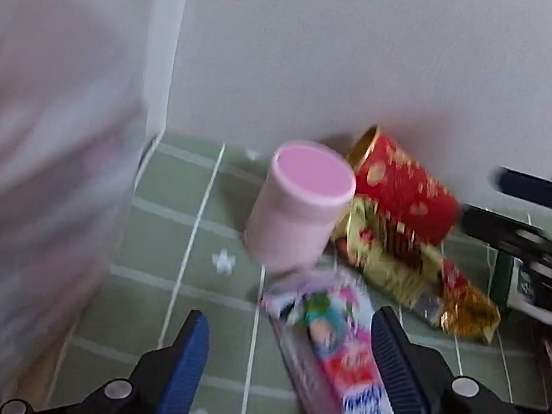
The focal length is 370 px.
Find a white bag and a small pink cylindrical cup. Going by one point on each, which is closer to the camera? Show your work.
White bag: pixel (6, 218), depth: about 7.8 cm
Small pink cylindrical cup: pixel (309, 183), depth: about 20.2 cm
Compare the depths: 7.8 < 20.2
Answer: white bag
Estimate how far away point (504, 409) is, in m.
0.066
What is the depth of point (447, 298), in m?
0.225
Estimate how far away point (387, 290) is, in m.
0.243
